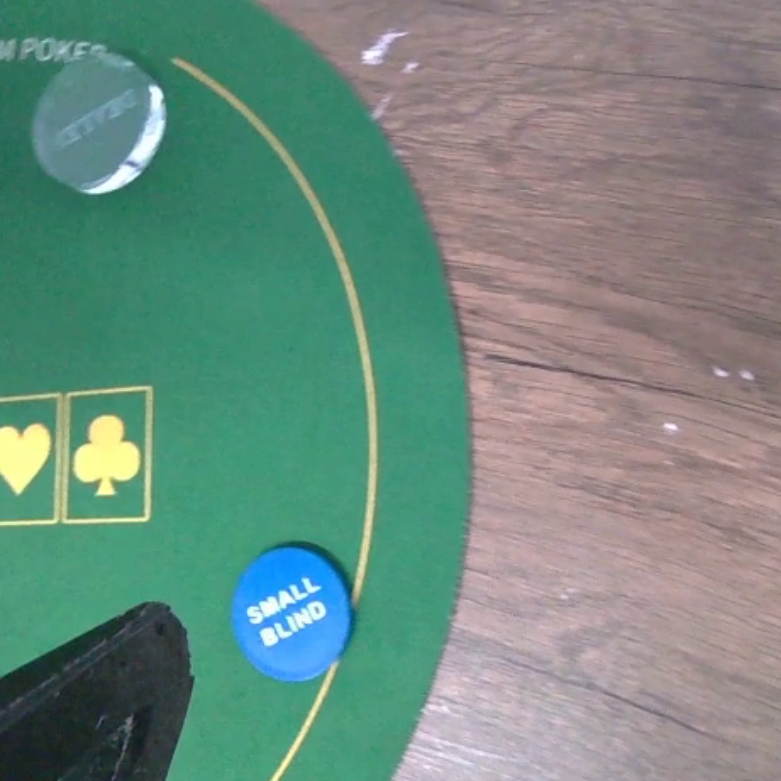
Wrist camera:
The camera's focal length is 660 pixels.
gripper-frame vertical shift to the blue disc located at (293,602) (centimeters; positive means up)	-9.8
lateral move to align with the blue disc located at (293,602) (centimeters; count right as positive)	-7.5
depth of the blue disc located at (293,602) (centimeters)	24.5
